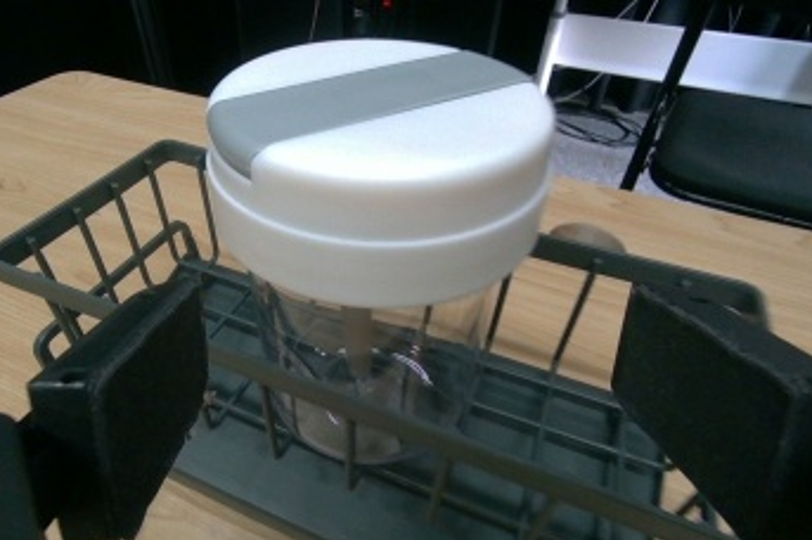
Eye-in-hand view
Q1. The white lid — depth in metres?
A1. 0.10

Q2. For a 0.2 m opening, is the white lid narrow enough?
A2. Yes.

